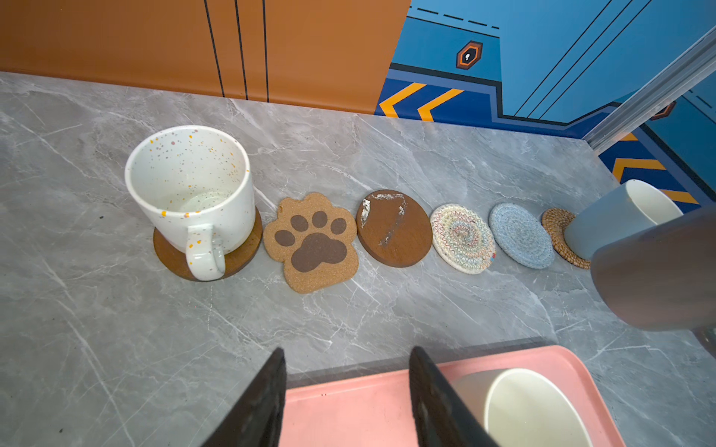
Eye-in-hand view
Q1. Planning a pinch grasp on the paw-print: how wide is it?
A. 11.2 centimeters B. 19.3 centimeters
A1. A.

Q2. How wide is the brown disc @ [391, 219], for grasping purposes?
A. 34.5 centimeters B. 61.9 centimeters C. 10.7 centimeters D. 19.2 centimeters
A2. C.

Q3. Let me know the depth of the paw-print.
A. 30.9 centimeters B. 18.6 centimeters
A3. A.

